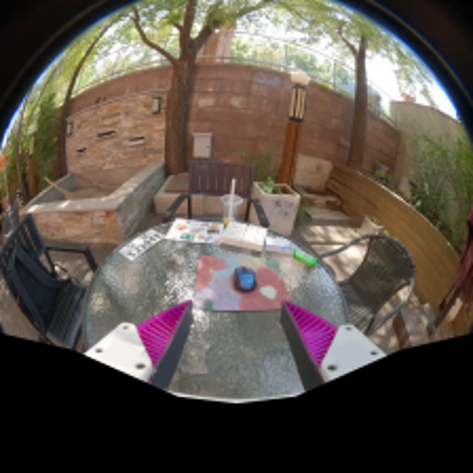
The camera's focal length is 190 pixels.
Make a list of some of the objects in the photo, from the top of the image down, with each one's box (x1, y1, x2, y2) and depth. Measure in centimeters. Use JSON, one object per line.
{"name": "wooden lamp post", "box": [277, 72, 310, 186], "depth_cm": 163.0}
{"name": "metal patio chair", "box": [163, 160, 270, 228], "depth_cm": 129.5}
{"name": "square planter pot", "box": [249, 182, 300, 236], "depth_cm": 191.5}
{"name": "clear plastic cup", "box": [222, 194, 243, 226], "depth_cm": 71.0}
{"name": "colorful paper sheet", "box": [167, 220, 224, 243], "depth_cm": 71.2}
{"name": "open book", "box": [222, 222, 268, 251], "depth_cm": 67.9}
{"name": "black and white card", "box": [120, 230, 163, 262], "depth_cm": 62.4}
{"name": "metal patio chair", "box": [319, 234, 416, 336], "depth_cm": 76.8}
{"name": "green plastic object", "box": [294, 249, 317, 266], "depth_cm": 61.7}
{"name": "colorful mouse pad", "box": [194, 256, 289, 310], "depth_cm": 50.8}
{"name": "blue computer mouse", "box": [234, 266, 256, 291], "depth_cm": 49.4}

